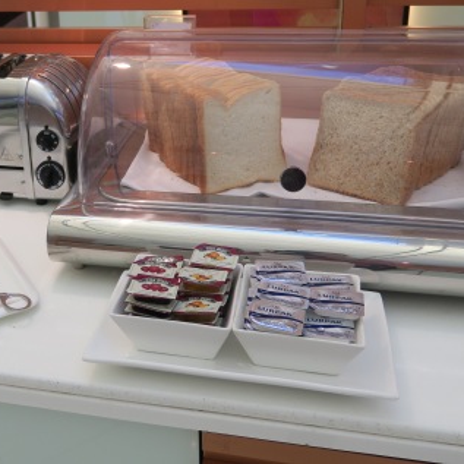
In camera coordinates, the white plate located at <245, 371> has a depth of 36.5 inches.
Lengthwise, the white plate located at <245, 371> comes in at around 12.2 inches.
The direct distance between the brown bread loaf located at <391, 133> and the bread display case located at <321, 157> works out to 3.5 inches.
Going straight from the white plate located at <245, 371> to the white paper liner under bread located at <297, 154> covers 12.7 inches.
